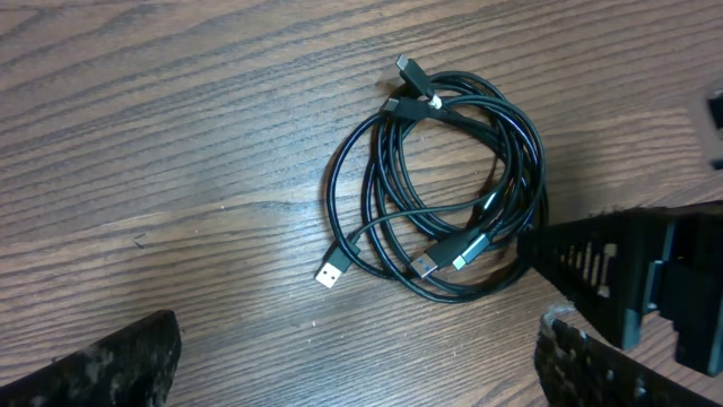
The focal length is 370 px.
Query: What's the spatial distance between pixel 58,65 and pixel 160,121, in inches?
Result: 2.3 inches
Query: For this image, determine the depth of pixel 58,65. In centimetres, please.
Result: 19.4 centimetres
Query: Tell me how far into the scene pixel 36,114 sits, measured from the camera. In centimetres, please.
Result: 19.0 centimetres
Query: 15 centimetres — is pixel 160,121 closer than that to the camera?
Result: no
